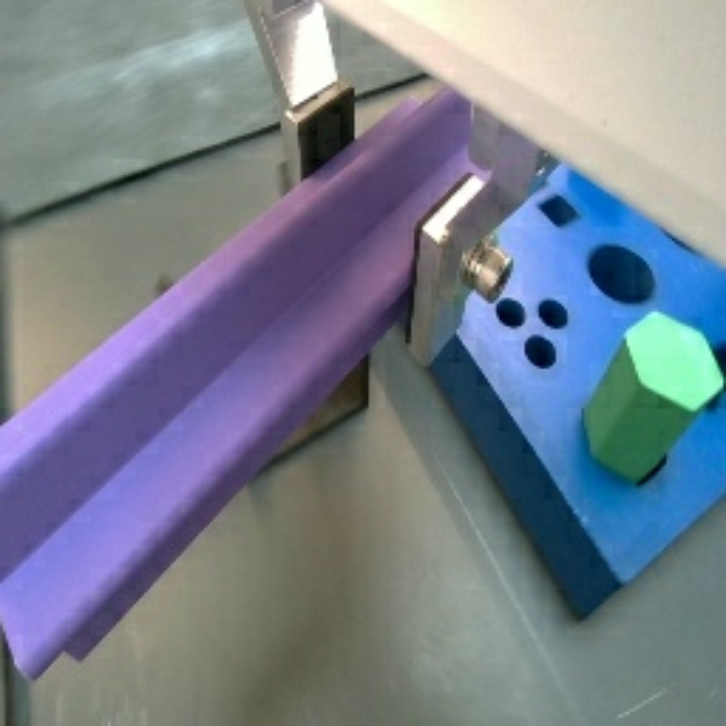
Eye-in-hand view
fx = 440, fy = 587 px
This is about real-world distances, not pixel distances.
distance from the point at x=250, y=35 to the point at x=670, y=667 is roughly 50.0 cm
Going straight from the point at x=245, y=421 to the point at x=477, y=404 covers 18.7 cm.
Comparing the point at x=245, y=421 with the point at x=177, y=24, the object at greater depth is the point at x=177, y=24.
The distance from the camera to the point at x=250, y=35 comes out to 44.0 cm.
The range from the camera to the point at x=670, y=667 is 22.7 cm.
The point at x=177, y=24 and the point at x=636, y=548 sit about 48.3 cm from each other.
